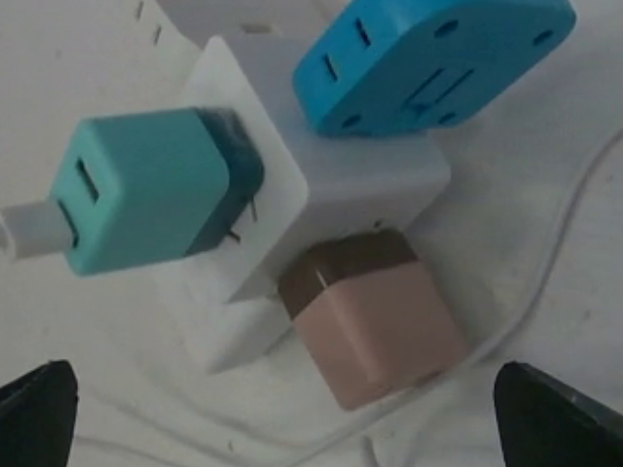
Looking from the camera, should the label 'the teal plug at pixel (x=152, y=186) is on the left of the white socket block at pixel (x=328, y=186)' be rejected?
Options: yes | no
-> no
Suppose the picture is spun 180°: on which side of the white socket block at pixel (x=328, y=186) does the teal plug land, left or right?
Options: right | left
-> right
